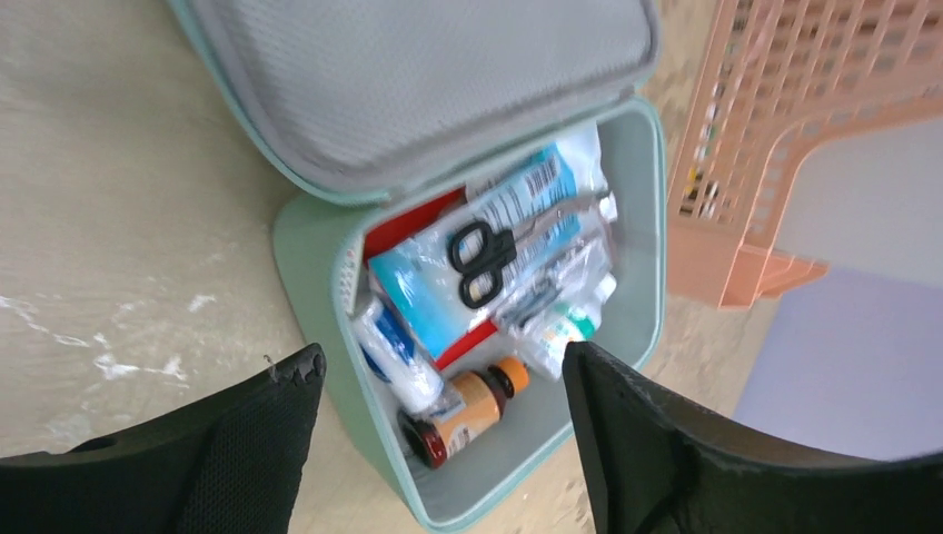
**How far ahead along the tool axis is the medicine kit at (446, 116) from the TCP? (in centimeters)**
11 cm or so.

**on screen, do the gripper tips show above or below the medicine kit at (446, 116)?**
The gripper tips appear below the medicine kit at (446, 116) in the photo.

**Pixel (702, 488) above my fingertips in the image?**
No.

